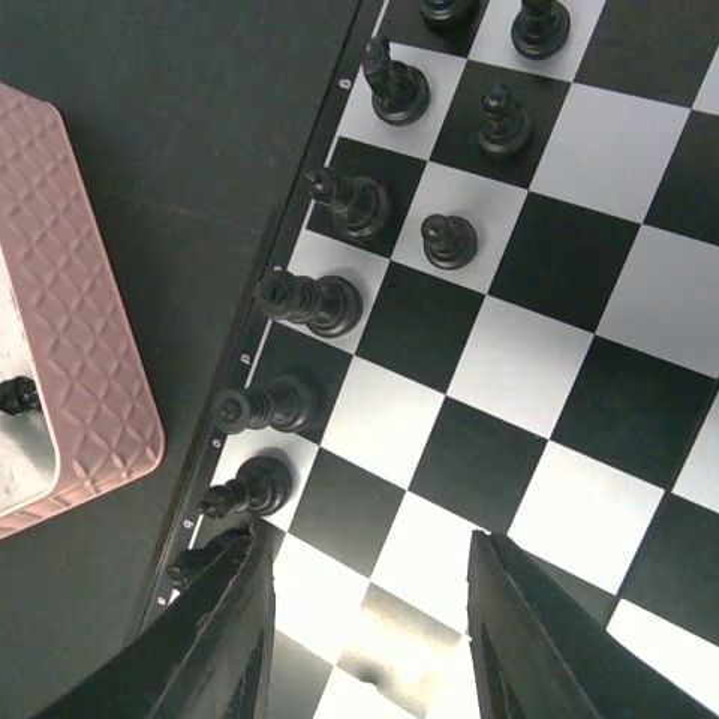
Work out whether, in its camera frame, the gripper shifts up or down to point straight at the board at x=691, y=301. Should be up.
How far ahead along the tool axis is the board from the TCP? 72 millimetres.
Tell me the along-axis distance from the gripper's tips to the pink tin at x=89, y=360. About 116 millimetres.
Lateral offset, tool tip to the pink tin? Probably 100 millimetres to the left.
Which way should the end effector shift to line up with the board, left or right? My answer: right.
